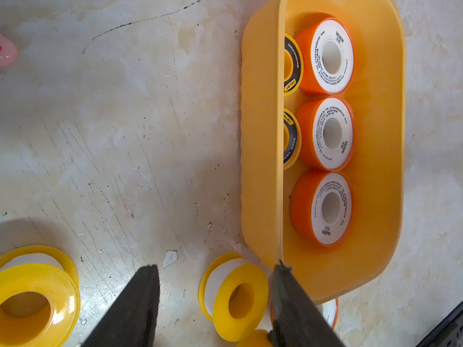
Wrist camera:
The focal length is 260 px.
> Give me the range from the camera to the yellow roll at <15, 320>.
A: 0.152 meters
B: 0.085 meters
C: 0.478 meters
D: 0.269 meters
A
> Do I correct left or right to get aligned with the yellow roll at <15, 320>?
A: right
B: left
B
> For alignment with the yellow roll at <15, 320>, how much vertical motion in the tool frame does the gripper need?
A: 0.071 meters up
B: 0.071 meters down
B
